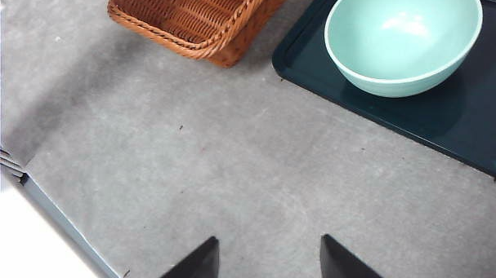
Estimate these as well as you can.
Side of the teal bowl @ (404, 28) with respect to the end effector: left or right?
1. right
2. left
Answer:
1
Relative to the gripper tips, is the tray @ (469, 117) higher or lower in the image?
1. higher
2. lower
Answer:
1
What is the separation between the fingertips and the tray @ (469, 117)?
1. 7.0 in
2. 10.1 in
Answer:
2
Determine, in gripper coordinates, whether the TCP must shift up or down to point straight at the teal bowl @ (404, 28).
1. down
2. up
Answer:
2
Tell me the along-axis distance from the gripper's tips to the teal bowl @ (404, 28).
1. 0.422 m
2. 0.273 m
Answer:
2
